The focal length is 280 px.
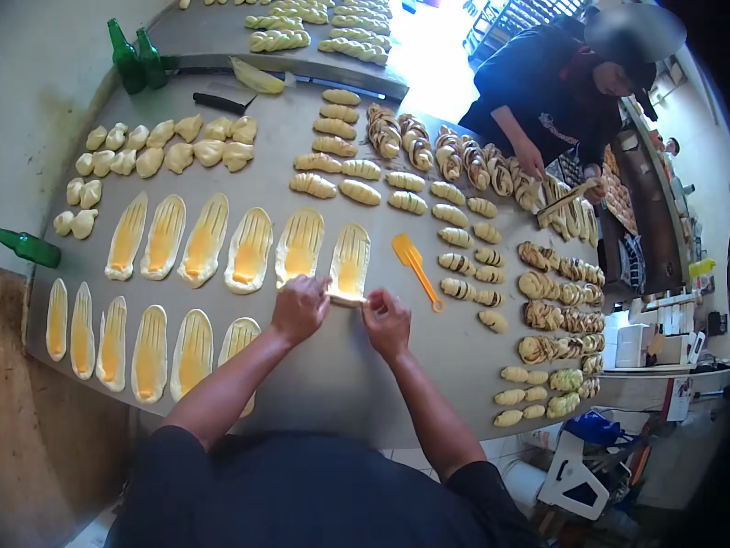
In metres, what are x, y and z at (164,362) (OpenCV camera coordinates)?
(-0.386, 0.176, 0.424)

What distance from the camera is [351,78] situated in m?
0.680

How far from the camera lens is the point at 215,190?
0.526 meters

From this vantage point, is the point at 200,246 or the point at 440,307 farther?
the point at 440,307

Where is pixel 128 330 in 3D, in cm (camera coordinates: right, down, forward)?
(-48.1, 11.8, 41.7)

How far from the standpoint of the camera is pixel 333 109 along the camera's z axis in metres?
0.626

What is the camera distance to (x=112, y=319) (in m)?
0.402

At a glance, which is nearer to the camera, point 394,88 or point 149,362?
point 149,362

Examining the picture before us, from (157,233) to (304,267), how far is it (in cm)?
32.7

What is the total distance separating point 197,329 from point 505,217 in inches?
33.72

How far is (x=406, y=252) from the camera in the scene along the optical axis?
24.11 inches

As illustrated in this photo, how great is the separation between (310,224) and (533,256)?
0.625 m

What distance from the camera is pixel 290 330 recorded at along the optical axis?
0.431 metres

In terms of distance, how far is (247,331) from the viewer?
49.0 cm

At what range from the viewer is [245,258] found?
1.678 feet

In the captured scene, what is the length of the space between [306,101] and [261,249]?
0.437 meters

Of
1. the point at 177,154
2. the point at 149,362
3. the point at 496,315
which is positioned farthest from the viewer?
the point at 496,315

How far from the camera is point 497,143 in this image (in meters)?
0.757

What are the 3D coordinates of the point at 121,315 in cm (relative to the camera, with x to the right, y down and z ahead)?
(-49.7, 8.8, 41.0)

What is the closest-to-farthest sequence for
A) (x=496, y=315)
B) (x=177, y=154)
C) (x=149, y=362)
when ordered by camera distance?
(x=149, y=362)
(x=177, y=154)
(x=496, y=315)

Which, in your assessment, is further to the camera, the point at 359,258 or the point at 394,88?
the point at 394,88

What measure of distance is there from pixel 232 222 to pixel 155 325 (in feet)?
0.883

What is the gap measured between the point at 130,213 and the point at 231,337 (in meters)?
0.375
